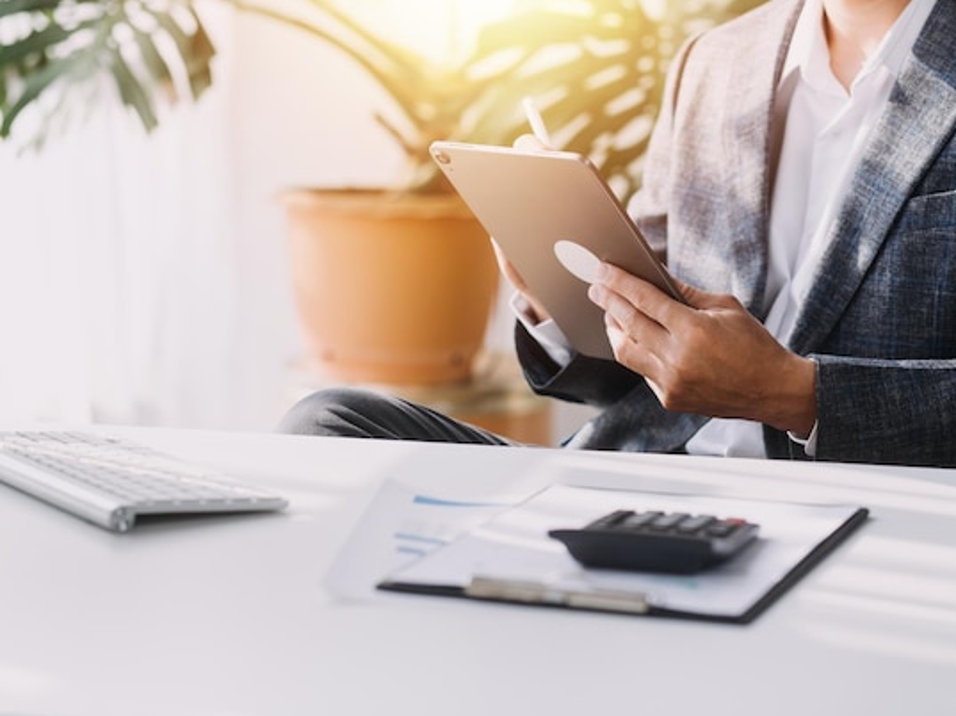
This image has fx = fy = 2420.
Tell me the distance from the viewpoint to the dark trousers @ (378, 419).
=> 2.1 m
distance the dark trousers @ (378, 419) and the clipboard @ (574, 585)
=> 0.7 m
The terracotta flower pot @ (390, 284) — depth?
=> 3.5 m
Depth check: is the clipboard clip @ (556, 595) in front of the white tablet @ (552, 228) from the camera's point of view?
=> yes
